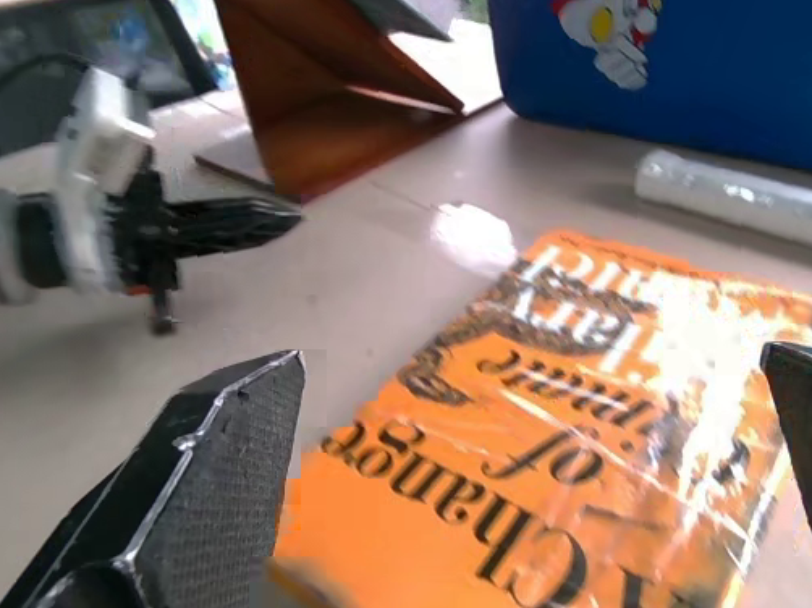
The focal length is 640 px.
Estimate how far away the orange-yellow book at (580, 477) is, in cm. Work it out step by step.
True size ~ 13.4 cm
Endpoints: (369, 403), (758, 540)
Size in pixels = sqrt((758 - 369)**2 + (540 - 403)**2) = 412 px
Distance = focal length * true size / size in pixels = 640 * 13.4 / 412 = 20.8 cm
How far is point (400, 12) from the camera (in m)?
0.368
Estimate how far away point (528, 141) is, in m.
0.456
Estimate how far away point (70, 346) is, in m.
0.320
